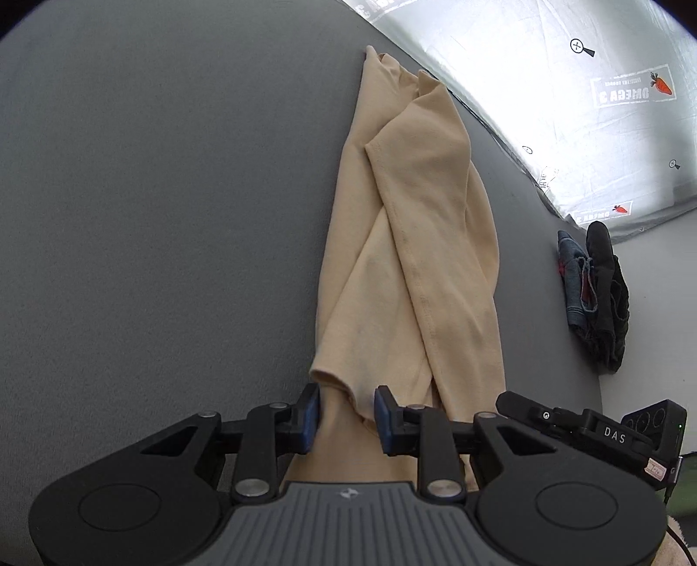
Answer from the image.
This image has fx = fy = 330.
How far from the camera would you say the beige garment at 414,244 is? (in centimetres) 22.2 cm.
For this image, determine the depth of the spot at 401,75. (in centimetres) 31.4 cm.
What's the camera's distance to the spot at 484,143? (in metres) 0.523 m.
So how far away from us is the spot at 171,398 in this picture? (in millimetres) 124 mm.
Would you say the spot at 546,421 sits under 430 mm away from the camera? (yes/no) Yes.
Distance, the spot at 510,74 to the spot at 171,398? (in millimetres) 672 mm.
